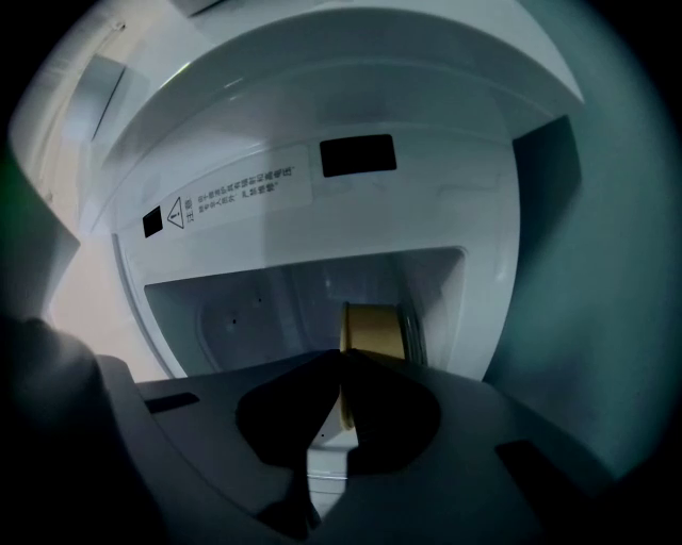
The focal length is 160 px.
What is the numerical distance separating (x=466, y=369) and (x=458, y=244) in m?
0.07

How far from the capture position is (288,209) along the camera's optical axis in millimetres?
47

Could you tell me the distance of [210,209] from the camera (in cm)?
4.7

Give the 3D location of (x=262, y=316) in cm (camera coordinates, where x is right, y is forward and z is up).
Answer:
(-13.6, 24.9, -7.5)

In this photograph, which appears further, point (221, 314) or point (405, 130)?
point (221, 314)

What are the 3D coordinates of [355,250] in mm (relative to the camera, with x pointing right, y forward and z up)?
(4, 50, 7)

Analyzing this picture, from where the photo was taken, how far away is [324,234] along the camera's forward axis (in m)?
0.05

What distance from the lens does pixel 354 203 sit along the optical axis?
1.80 inches

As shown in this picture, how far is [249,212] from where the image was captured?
47 millimetres

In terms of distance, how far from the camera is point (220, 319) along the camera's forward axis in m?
0.15

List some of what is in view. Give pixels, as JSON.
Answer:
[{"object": "yellow container", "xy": [376, 328]}]

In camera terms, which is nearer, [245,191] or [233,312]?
[245,191]

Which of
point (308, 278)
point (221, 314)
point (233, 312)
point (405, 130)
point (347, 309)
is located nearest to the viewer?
point (405, 130)

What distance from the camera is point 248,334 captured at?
204mm

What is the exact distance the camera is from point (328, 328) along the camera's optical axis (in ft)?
1.18

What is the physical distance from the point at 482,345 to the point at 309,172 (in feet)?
0.34

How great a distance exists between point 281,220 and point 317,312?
1.065 feet

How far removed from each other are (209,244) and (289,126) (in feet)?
0.17
